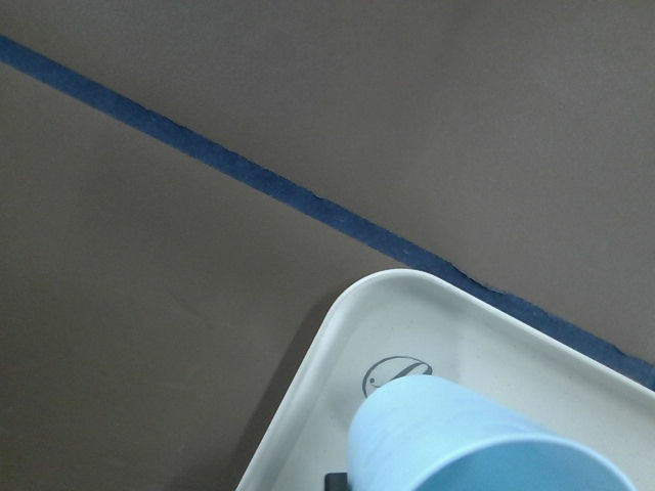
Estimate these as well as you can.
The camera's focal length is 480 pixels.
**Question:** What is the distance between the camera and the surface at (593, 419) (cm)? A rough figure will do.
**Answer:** 22 centimeters.

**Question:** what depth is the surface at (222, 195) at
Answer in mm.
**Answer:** 203 millimeters.

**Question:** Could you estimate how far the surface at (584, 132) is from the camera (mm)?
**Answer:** 212 millimeters.

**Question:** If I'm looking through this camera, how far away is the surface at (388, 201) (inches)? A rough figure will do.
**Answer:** 8 inches.

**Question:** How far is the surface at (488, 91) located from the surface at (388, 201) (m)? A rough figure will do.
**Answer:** 0.07 meters.

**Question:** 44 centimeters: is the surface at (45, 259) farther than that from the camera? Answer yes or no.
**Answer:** No.

